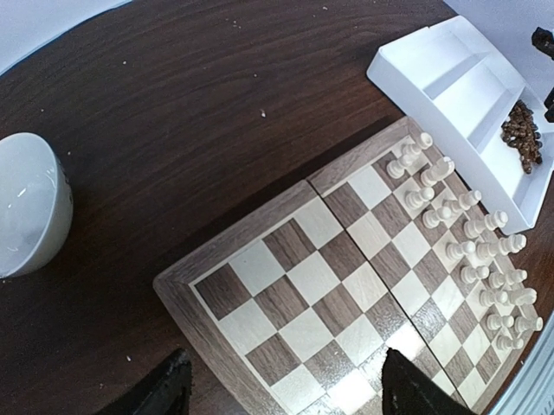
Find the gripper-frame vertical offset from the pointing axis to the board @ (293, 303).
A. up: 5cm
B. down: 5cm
B.
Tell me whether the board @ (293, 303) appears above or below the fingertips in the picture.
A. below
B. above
B.
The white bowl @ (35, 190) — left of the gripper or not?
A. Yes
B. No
A.
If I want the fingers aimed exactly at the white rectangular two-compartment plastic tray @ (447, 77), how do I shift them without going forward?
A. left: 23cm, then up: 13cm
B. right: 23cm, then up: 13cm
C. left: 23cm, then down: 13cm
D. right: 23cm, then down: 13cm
B.
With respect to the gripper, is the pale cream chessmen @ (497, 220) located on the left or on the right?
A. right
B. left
A.
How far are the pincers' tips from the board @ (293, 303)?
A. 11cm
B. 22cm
A.
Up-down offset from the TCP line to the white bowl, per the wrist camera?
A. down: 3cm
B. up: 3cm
B.
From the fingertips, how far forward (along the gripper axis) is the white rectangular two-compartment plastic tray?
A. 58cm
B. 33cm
B.
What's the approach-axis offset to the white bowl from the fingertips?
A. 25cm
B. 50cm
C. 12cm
C.
